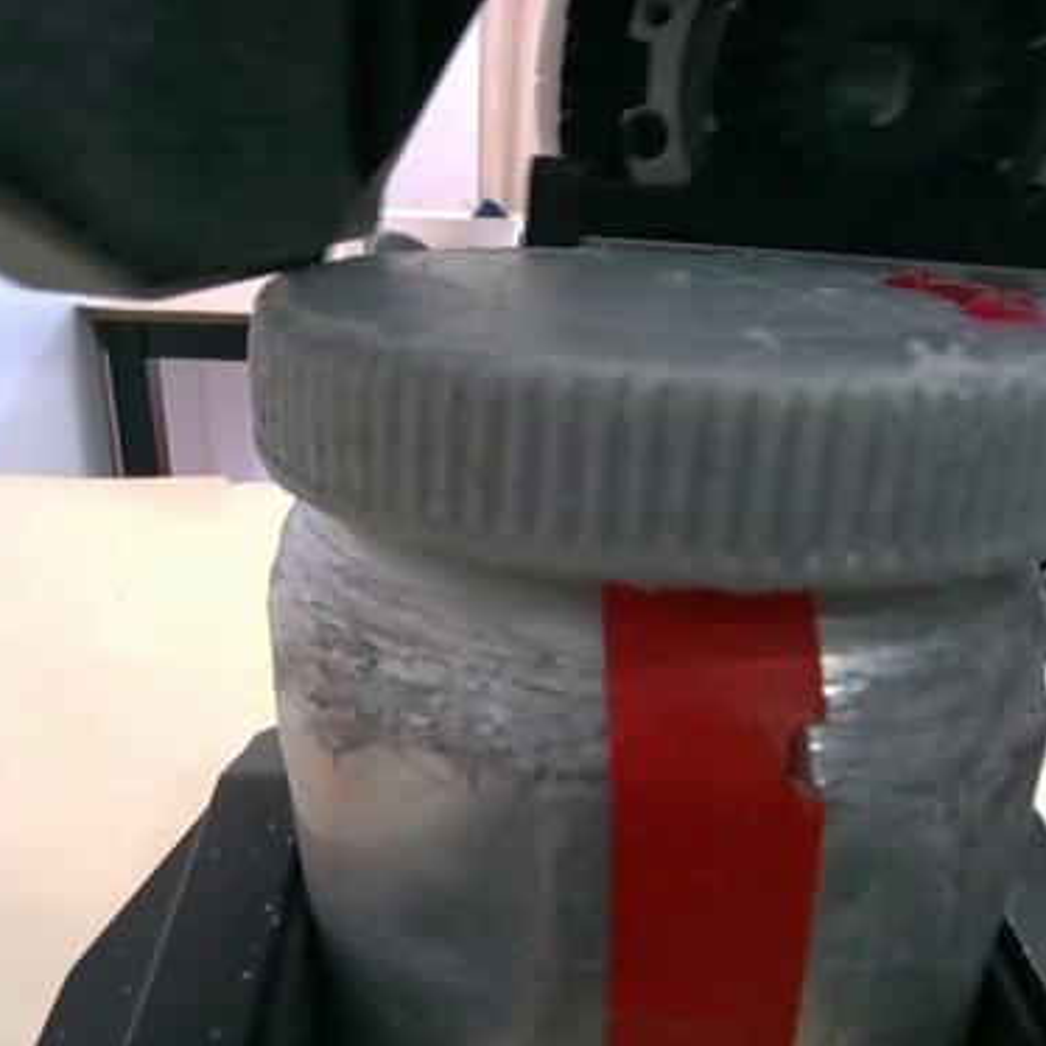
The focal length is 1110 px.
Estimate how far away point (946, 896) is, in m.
0.058
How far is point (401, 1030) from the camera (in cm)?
6.3
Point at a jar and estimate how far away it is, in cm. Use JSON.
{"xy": [569, 921], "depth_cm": 5.6}
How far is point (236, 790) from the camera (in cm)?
7.5
